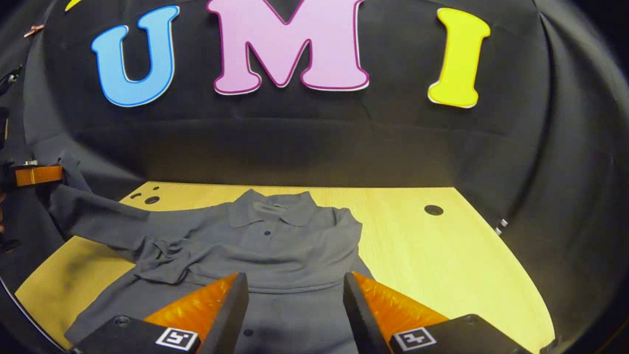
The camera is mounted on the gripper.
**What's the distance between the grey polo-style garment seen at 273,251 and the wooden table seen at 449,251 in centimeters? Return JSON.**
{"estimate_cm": 37.4}

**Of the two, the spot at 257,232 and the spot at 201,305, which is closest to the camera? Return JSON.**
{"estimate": "spot at 201,305"}

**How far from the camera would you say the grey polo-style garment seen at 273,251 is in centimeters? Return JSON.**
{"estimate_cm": 43.9}

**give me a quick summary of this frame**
Wide-angle gripper view of a grey collared shirt spread on a light wood table, with big colourful letters on a black backdrop behind it.

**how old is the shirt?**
Can't tell its age from a photo.

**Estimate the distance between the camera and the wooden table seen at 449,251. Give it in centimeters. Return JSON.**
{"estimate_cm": 42.9}

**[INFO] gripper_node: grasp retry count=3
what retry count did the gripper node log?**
It logged a grasp retry count of 3.

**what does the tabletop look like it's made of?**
It looks like light-coloured wood or a wood-effect laminate.

